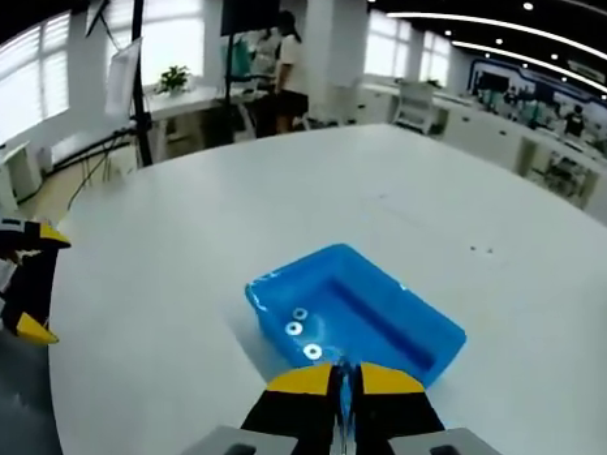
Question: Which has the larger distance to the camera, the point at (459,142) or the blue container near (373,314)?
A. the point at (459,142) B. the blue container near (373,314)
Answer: A. the point at (459,142)

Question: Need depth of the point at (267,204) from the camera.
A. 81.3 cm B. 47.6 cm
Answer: B. 47.6 cm

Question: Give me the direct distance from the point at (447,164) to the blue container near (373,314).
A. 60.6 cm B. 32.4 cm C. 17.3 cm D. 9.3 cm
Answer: A. 60.6 cm

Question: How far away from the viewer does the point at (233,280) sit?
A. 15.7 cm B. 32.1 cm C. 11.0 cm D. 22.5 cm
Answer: B. 32.1 cm

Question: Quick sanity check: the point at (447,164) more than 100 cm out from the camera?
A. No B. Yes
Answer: A. No

